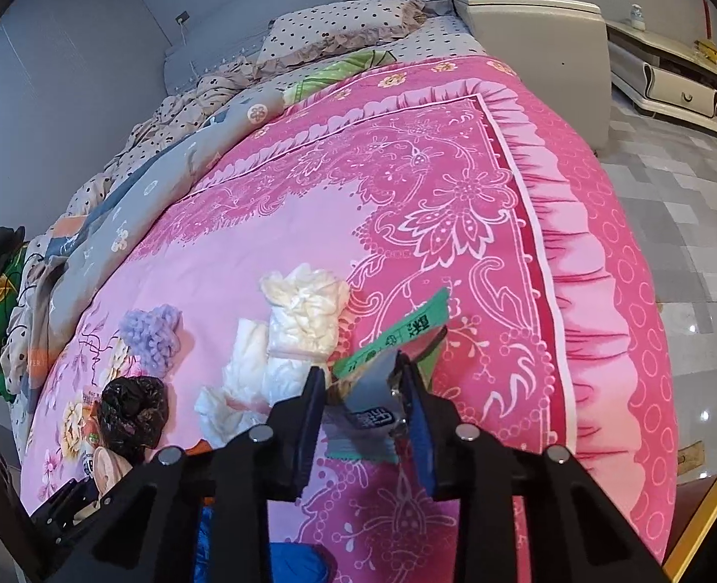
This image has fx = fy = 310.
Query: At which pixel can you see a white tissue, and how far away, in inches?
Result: column 302, row 319, 5.7 inches
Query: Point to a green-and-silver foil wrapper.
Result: column 387, row 359
